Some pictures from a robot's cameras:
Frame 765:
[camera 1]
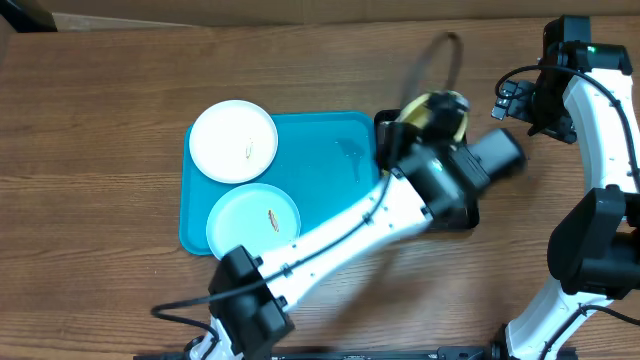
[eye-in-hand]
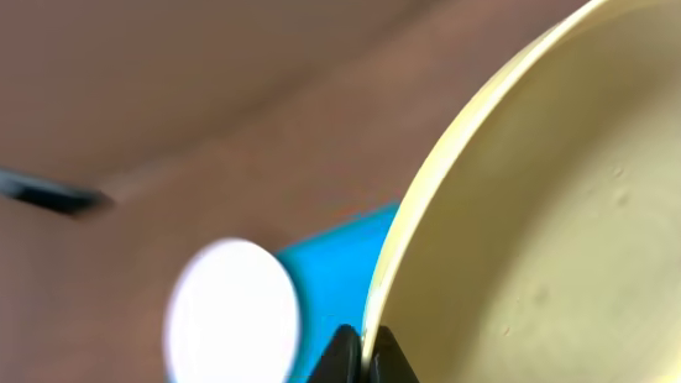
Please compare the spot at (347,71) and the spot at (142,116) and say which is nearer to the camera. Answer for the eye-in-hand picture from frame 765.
the spot at (347,71)
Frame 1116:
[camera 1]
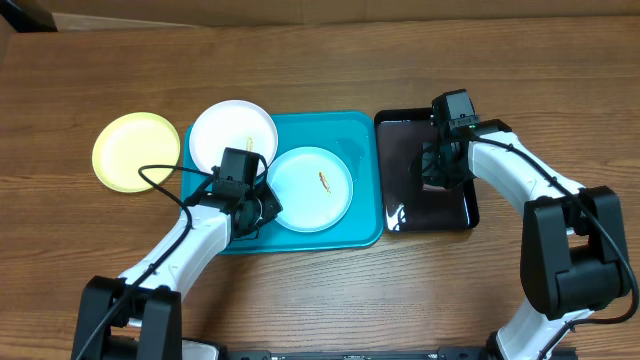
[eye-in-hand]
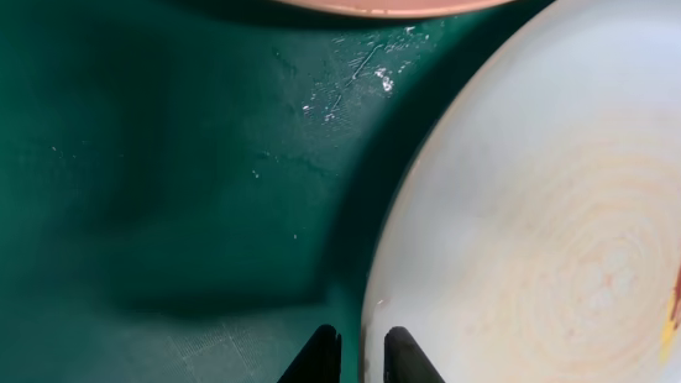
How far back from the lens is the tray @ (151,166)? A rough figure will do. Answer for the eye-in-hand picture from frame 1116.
about 91 millimetres
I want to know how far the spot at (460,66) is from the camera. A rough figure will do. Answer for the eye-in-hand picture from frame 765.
about 426 millimetres
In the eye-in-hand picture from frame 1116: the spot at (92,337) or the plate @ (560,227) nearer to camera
the spot at (92,337)
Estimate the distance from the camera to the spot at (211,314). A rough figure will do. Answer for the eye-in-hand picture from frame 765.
about 485 millimetres
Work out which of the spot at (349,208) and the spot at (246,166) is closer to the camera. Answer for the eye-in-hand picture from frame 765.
the spot at (349,208)
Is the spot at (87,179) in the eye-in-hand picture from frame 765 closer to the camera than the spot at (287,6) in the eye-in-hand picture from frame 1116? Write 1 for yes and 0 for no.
0
